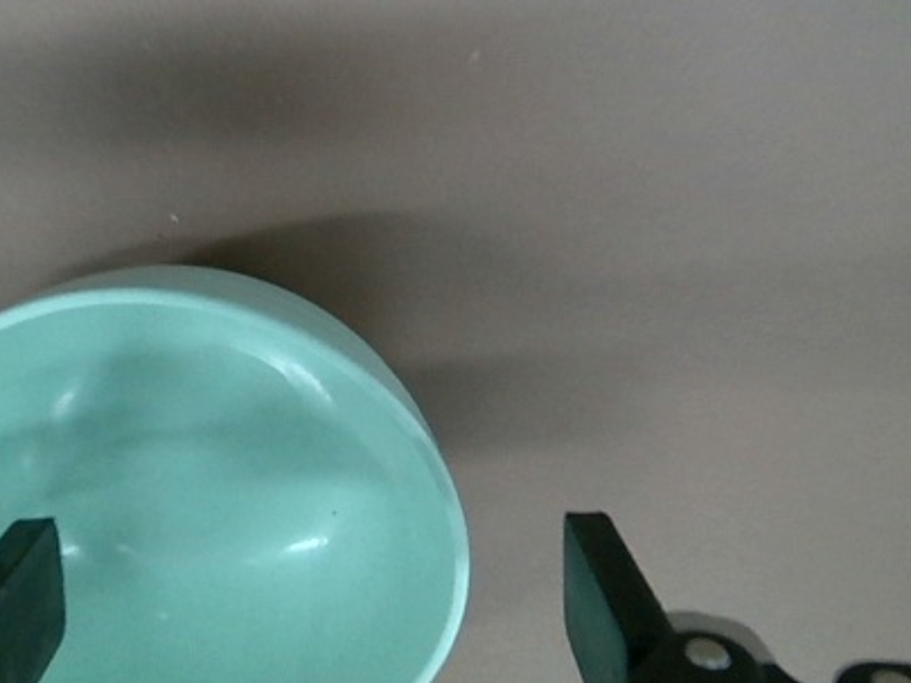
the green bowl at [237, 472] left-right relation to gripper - left
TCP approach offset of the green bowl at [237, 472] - 0.070 m
